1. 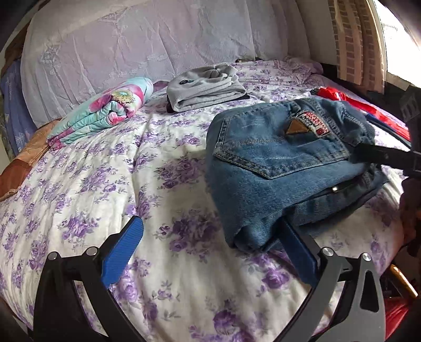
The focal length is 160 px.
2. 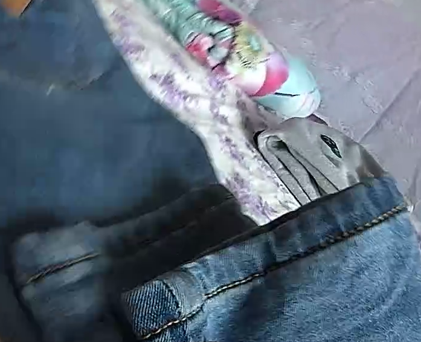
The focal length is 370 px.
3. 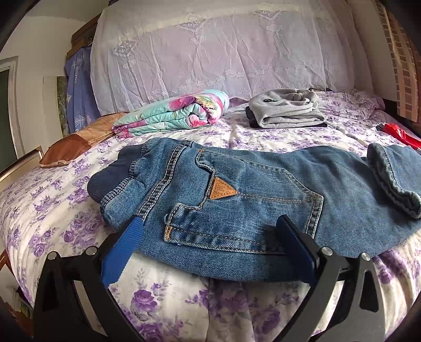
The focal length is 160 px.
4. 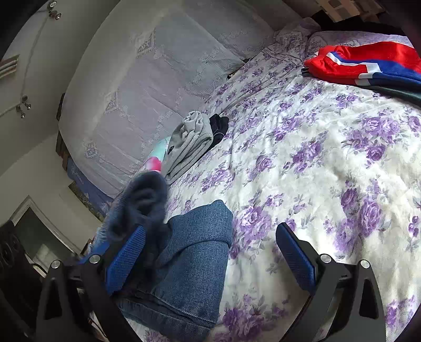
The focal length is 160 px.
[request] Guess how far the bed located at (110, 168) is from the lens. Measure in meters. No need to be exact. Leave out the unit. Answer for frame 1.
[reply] 0.23
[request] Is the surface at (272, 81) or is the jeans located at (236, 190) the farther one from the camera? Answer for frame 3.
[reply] surface at (272, 81)
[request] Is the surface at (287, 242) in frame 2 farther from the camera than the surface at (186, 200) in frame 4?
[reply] no
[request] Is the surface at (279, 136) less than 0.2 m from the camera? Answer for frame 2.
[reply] no
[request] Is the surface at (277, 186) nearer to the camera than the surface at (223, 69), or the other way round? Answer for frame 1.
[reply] surface at (277, 186)
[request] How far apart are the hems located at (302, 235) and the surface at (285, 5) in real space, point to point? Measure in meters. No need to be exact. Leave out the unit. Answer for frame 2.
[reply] 1.00
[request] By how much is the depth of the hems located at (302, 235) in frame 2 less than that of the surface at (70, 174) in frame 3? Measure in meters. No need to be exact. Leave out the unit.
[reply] 0.15
